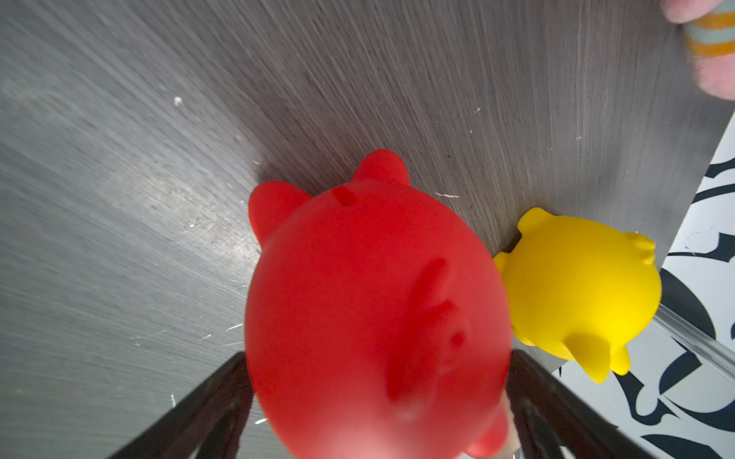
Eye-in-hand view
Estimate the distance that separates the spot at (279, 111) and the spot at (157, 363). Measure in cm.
roughly 17.3 cm
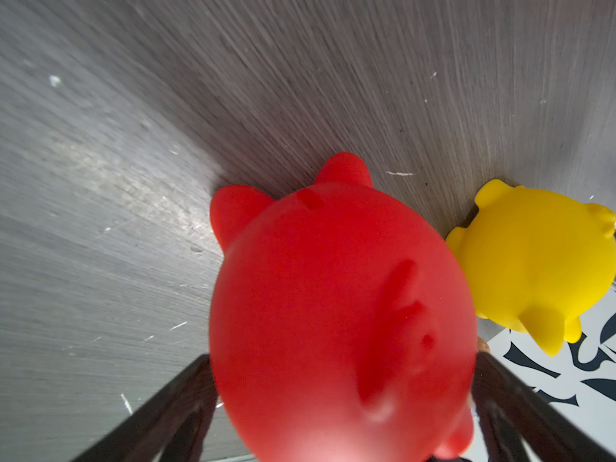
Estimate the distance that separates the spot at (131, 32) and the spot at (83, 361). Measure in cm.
roughly 17.1 cm
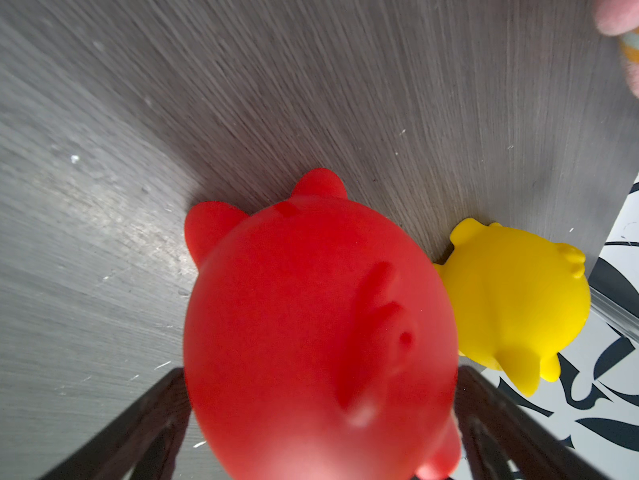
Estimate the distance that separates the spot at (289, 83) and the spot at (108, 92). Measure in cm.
roughly 6.7 cm
